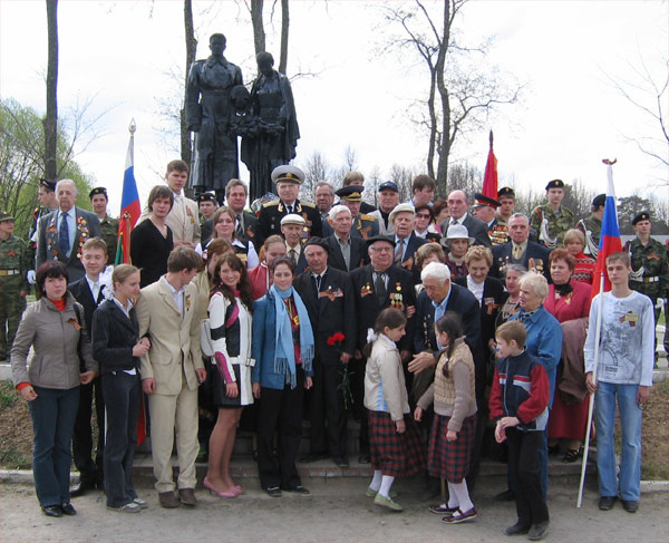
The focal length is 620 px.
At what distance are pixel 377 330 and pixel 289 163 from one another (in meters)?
4.90

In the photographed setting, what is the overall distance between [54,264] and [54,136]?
13.3m

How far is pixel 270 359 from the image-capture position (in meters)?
5.37

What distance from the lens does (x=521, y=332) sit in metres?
4.71

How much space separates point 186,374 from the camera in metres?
5.16

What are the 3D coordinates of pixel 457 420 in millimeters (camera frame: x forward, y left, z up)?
(4805, -951, -1153)

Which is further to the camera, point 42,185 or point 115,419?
point 42,185

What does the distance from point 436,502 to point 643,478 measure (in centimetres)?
213

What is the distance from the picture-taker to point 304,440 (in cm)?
605

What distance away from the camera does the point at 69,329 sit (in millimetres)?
4891

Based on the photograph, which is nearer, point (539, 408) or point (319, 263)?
point (539, 408)

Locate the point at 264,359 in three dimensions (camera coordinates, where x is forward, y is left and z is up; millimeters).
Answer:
(5395, 604, -763)

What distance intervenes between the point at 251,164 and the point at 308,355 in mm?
4547

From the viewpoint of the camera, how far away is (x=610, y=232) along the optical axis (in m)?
5.75

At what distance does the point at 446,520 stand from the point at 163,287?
2.94m

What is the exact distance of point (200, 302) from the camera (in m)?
5.39

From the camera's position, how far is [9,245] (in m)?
8.61

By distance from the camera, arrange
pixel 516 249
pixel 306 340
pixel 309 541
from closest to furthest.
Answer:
pixel 309 541 < pixel 306 340 < pixel 516 249

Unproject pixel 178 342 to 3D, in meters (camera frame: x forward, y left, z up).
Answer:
(5.16, 1.29, -0.59)

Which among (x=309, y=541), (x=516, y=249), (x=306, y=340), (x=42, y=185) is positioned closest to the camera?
(x=309, y=541)

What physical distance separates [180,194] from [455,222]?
10.5 ft

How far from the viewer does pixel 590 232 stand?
316 inches
